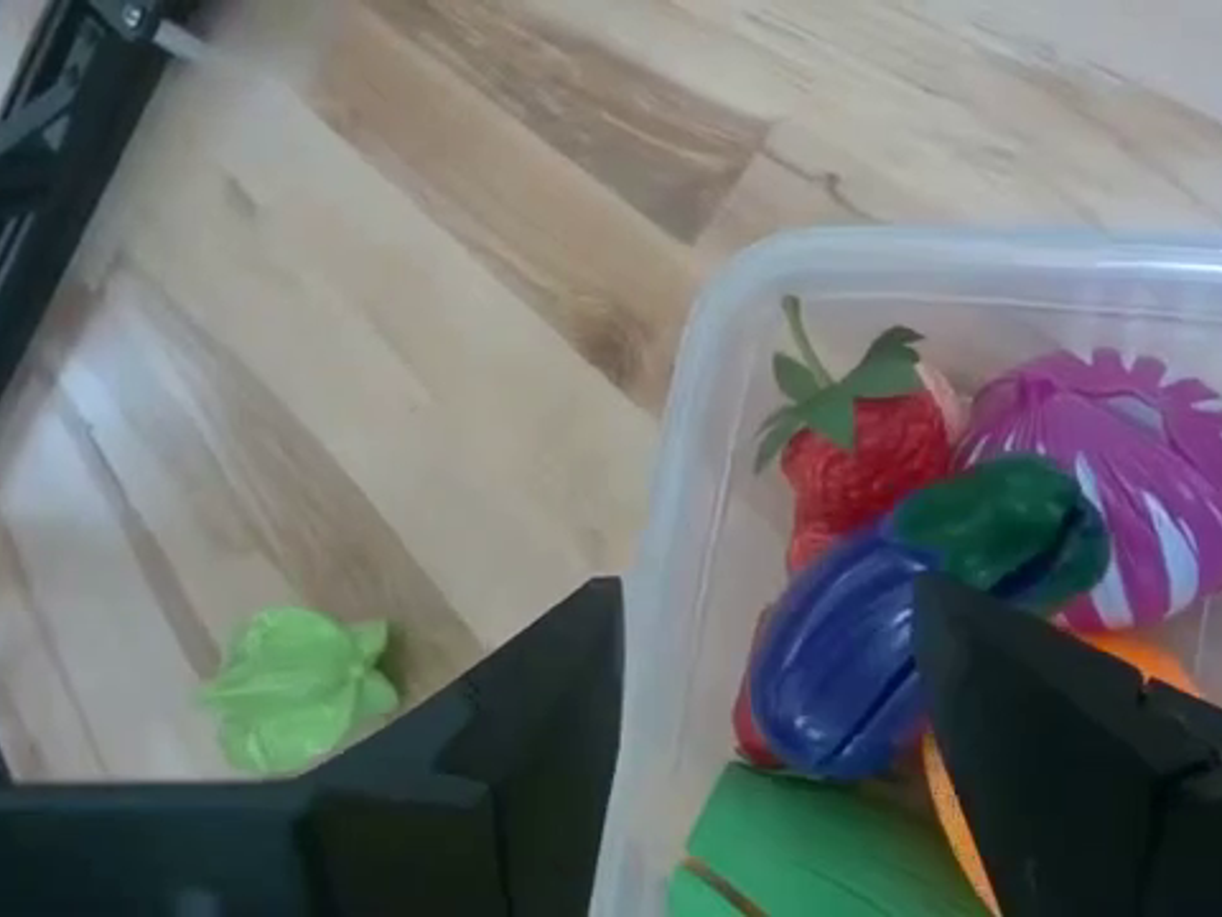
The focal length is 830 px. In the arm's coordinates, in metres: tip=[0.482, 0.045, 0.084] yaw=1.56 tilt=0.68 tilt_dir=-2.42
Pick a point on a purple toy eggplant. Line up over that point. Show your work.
Purple toy eggplant: pixel (999, 526)
Spot straight below the gripper: (852, 599)
Error right in the image ~ 0.024 m
Error up in the image ~ 0.012 m
Image right, in the arm's axes = (cos(yaw), sin(yaw)) = (cos(1.56), sin(1.56)) = (0.011, 1.000)
Image up, in the arm's axes = (-sin(yaw), cos(yaw)) = (-1.000, 0.011)
Move = error right * image right + error up * image up = 0.024 * (0.011, 1.000) + 0.012 * (-1.000, 0.011) = (-0.012, 0.024) m
Goal = tip + move = (0.482, 0.045) + (-0.012, 0.024) = (0.470, 0.069) m
Length of the move = sqrt((-0.012)**2 + 0.024**2) = 0.027 m
Already lined up (within 0.02 m)? 0.027 >= 0.02, so no
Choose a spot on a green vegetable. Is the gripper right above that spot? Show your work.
Green vegetable: pixel (296, 689)
Spot straight below the gripper: (852, 599)
Error right in the image ~ -0.174 m
Error up in the image ~ -0.029 m
Image right, in the arm's axes = (cos(yaw), sin(yaw)) = (cos(1.56), sin(1.56)) = (0.011, 1.000)
Image up, in the arm's axes = (-sin(yaw), cos(yaw)) = (-1.000, 0.011)
Move = error right * image right + error up * image up = -0.174 * (0.011, 1.000) + (-0.029) * (-1.000, 0.011) = (0.027, -0.174) m
Goal = tip + move = (0.482, 0.045) + (0.027, -0.174) = (0.509, -0.129) m
Length of the move = sqrt(0.027**2 + (-0.174)**2) = 0.176 m
Lined up (within 0.02 m)? 0.176 >= 0.02, so no
